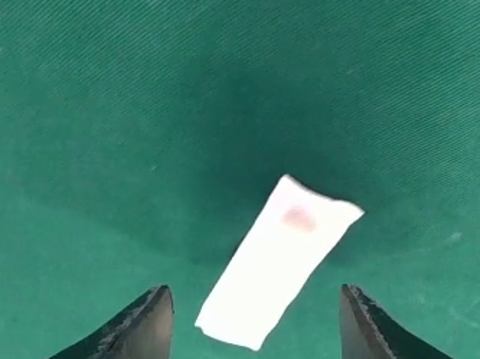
Q: Give the distance from the end effector fingertips to the green cloth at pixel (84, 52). [millimeters]
A: About 72 millimetres.
